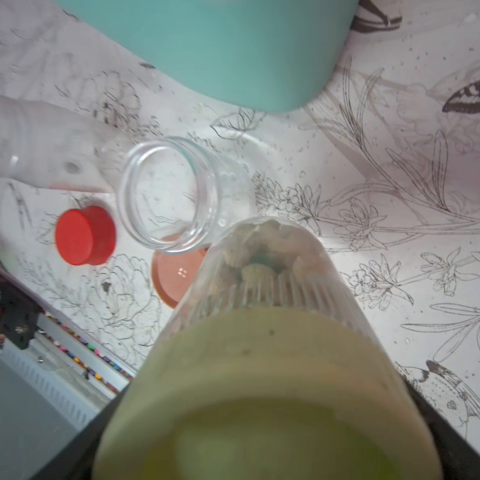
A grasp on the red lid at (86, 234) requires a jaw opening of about 0.072 m.
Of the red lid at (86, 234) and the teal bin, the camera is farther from the red lid.
